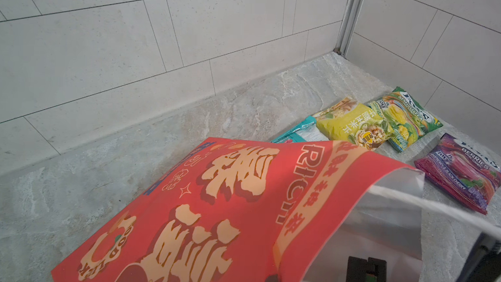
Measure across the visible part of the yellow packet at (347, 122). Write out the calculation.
Physical size ≈ 13.3 cm
Edge pixels: (328, 108), (379, 145)
Size in the image = √((379 − 328)² + (145 − 108)²) = 63 px
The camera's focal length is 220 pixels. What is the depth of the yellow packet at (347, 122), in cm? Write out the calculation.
Distance from the camera = focal length × physical size / size in the image = 220 × 13.3 / 63 = 46.4 cm
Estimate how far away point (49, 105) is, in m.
0.367
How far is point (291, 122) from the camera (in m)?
0.480
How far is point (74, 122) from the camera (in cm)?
40.2
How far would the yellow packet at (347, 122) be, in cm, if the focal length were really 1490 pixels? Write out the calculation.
Distance from the camera = focal length × physical size / size in the image = 1490 × 13.3 / 63 = 314.6 cm
